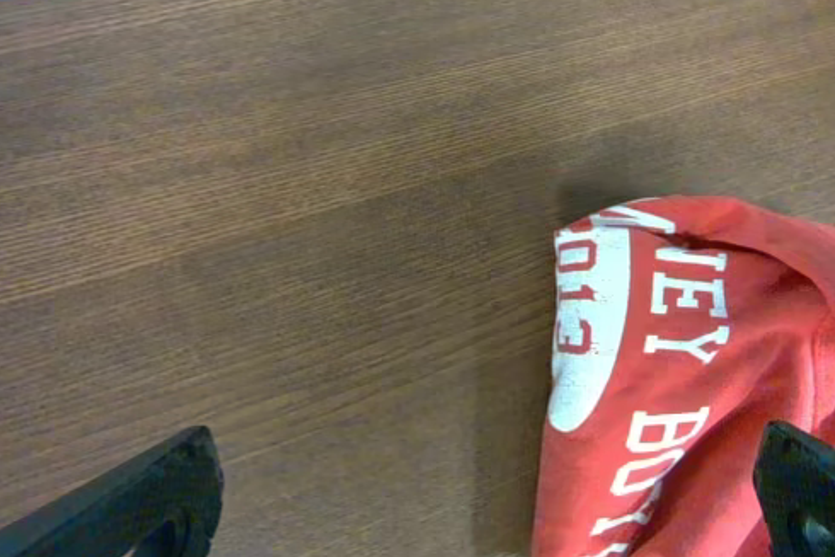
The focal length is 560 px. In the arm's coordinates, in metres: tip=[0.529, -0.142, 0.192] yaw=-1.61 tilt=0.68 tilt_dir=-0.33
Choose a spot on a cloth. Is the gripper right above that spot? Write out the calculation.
Cloth: at (742, 315)
Where the gripper would land: (402, 392)
Offset right in the picture ≈ 0.160 m
Offset up in the picture ≈ 0.039 m
Picture right, in the arm's axes = (cos(yaw), sin(yaw)) = (cos(-1.61), sin(-1.61)) = (-0.039, -0.999)
Picture up, in the arm's axes = (-sin(yaw), cos(yaw)) = (0.999, -0.039)
Move = offset right * picture right + offset up * picture up = 0.160 * (-0.039, -0.999) + 0.039 * (0.999, -0.039) = (0.033, -0.161) m
New position = tip + move = (0.529, -0.142) + (0.033, -0.161) = (0.562, -0.303) m
Distance to move = sqrt(0.033^2 + (-0.161)^2) = 0.164 m
Lined up (within 0.02 m)? 0.164 >= 0.02, so no
